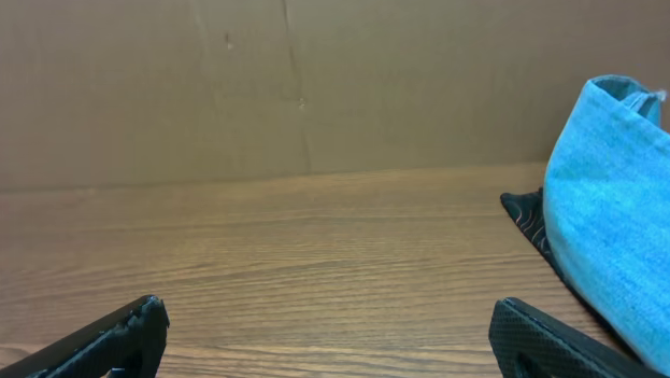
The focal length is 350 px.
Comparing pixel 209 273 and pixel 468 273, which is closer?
pixel 468 273

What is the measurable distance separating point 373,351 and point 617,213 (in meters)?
0.254

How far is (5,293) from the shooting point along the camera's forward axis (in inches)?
16.36

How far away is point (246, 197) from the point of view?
587 mm

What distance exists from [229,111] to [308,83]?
0.148 m

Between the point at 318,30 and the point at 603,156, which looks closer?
the point at 603,156

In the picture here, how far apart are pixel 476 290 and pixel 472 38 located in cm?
37.6

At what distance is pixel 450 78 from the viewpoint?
55.0 cm

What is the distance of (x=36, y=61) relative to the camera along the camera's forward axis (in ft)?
1.935

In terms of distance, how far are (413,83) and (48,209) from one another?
687 millimetres

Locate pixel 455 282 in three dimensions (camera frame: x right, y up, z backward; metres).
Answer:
(0.123, -0.096, -0.360)

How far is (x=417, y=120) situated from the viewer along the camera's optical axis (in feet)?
1.918

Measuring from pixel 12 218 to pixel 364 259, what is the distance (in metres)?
0.643

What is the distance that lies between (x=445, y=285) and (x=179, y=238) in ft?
1.183

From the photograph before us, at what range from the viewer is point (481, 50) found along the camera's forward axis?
52.8 cm

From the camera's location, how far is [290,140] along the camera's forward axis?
61.8 centimetres

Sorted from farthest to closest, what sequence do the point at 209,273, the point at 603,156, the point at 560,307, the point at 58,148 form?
the point at 58,148
the point at 209,273
the point at 603,156
the point at 560,307

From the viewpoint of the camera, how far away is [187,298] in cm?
37.7

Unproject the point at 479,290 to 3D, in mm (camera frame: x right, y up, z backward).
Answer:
(142, -100, -347)

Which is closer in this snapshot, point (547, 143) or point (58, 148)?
point (547, 143)

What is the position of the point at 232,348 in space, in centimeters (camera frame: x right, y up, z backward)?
(-9.2, -14.4, -31.2)

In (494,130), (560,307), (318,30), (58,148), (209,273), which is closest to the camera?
(560,307)

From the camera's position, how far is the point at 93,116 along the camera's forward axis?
62.9cm
